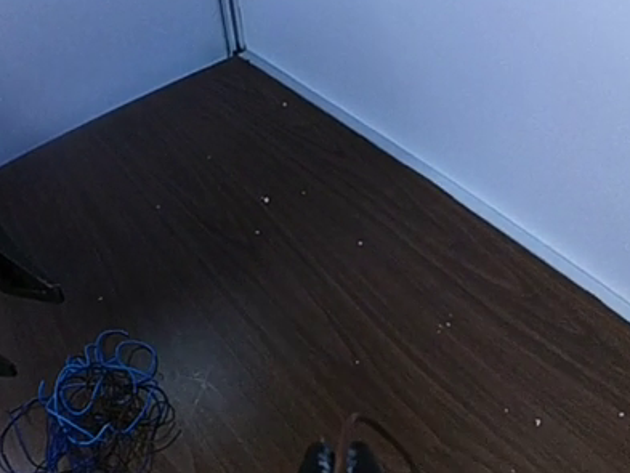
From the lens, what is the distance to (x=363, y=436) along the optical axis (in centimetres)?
46.6

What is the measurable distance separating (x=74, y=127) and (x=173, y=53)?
22.6 cm

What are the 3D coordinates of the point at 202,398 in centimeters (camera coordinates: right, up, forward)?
(-10.7, -15.6, 50.1)

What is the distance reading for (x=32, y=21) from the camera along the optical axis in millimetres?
732

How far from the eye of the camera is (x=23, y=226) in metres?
0.68

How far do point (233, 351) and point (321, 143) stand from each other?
0.34m

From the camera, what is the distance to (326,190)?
68.7 centimetres

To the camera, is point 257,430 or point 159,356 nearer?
point 257,430

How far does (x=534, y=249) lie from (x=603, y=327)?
0.418 feet

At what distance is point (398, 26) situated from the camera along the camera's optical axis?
62.5 centimetres

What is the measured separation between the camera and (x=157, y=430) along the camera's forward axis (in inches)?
18.87

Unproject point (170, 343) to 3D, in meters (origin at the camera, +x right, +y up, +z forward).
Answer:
(-0.149, -0.113, 0.545)

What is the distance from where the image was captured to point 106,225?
2.199 ft

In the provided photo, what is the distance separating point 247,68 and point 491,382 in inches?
26.47

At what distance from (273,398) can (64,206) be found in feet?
1.35

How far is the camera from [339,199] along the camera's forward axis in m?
0.67

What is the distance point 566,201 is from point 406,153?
0.807ft

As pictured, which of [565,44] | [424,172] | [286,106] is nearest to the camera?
[565,44]

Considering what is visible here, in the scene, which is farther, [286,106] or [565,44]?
[286,106]

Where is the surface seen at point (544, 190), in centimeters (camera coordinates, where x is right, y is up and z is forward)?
(25.5, 4.8, 56.9)

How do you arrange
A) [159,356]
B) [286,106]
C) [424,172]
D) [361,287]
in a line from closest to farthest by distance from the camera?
[159,356]
[361,287]
[424,172]
[286,106]

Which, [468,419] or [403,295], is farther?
[403,295]

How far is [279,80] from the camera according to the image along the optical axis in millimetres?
878
